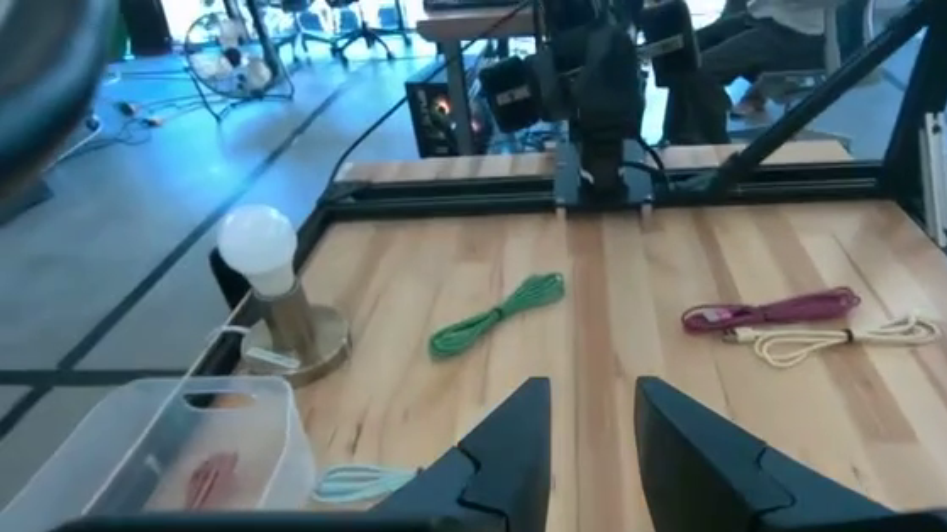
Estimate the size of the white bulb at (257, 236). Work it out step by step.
True size ~ 7.3 cm
Edge pixels: (257, 205), (257, 292)
Apparent size = 292 - 205 = 87 px
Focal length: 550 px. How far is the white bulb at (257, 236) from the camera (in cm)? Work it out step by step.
Depth = focal length * true size / apparent size = 550 * 7.3 / 87 = 46.1 cm
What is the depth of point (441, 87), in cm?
234.6
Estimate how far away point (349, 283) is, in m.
0.615
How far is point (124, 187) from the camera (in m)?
3.009
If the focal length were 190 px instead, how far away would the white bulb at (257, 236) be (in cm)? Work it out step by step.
Depth = focal length * true size / apparent size = 190 * 7.3 / 87 = 15.9 cm
